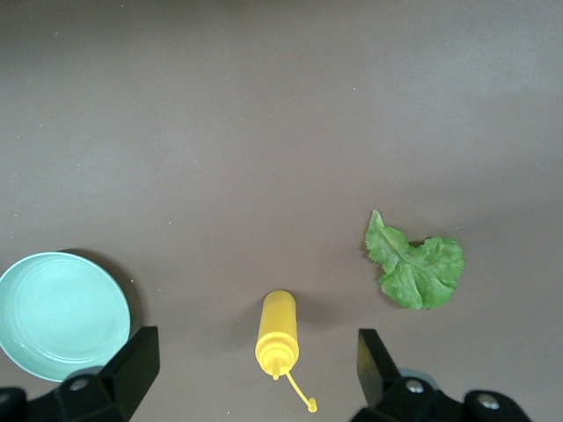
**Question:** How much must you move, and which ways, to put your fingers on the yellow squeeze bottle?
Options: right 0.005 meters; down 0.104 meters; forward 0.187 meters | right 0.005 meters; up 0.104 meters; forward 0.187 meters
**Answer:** right 0.005 meters; down 0.104 meters; forward 0.187 meters

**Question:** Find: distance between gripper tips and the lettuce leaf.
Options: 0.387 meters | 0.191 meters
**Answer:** 0.387 meters

